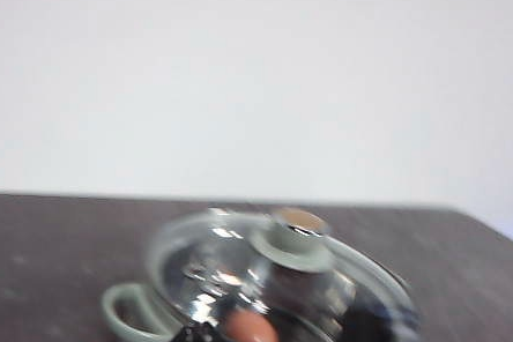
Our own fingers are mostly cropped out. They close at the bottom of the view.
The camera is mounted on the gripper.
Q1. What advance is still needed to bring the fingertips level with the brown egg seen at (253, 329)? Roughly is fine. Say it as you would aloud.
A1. Two hundred eighty-five millimetres.

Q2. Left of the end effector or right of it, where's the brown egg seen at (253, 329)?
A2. Right.

